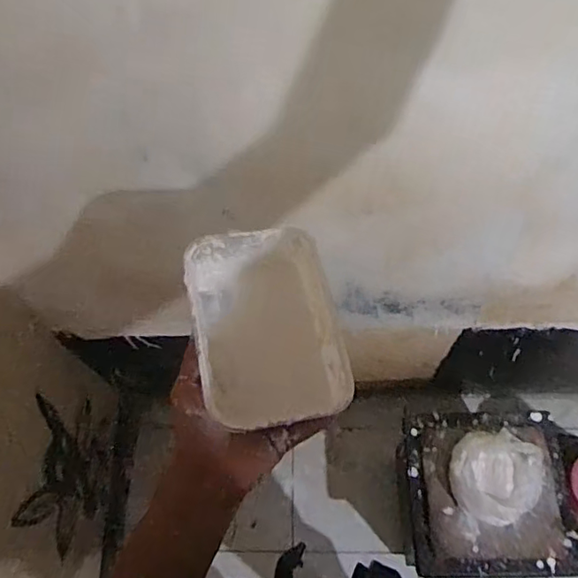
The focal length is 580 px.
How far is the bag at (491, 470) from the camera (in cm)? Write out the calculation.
Edge pixels: (502, 427), (502, 527)
Actual span ≈ 17.7 cm
Span in the image = 527 − 427 = 100 px
Depth = focal length × actual span / span in the image = 580 × 17.7 / 100 = 102.7 cm
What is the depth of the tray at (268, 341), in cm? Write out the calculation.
Edge pixels: (253, 231), (285, 425)
Actual span ≈ 16.6 cm
Span in the image = √((285 − 253)² + (425 − 231)²) = 197 px
Depth = focal length × actual span / span in the image = 580 × 16.6 / 197 = 48.9 cm
